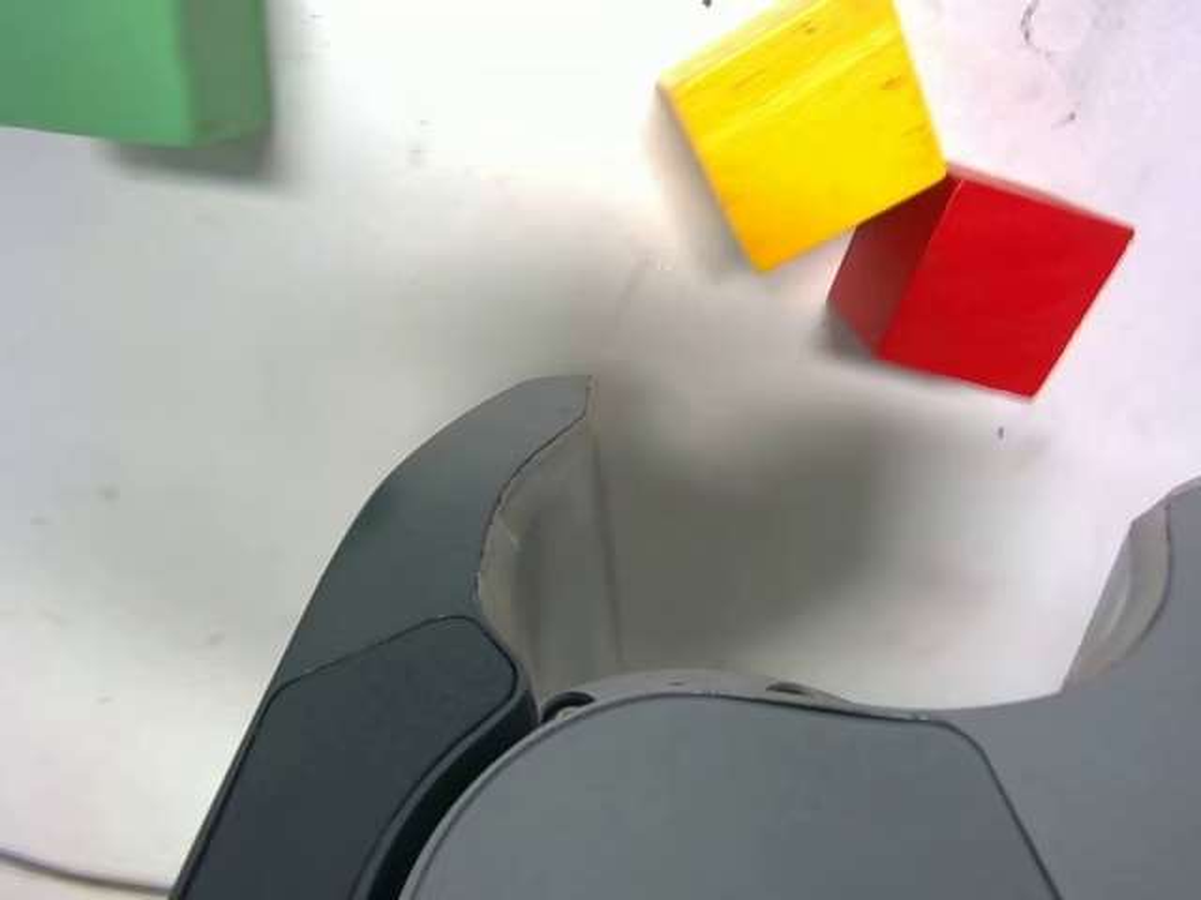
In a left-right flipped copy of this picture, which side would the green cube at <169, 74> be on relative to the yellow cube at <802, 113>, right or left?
Right.

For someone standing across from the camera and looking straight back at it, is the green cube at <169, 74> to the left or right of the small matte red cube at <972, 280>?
Right.

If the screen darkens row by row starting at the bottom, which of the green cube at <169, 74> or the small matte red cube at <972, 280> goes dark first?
The small matte red cube.

